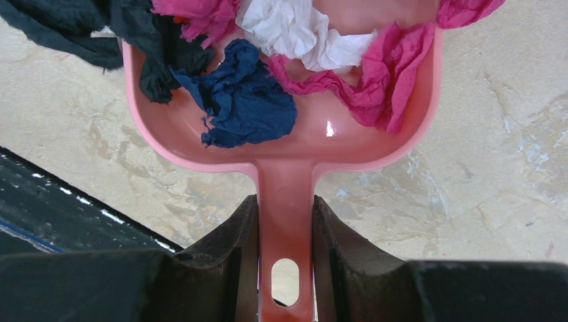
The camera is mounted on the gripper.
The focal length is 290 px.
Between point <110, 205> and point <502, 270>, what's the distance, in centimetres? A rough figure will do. Roughly 25 cm in a straight line.
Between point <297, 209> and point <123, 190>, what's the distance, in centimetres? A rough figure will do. Roughly 15 cm in a straight line.
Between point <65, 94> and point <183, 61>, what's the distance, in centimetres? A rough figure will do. Roughly 10 cm in a straight line.
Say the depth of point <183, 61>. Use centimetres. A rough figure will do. Roughly 13 cm from the viewpoint.
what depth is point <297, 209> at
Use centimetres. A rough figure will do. Around 13 cm.
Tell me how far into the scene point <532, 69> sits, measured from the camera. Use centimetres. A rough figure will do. 16 cm or so.
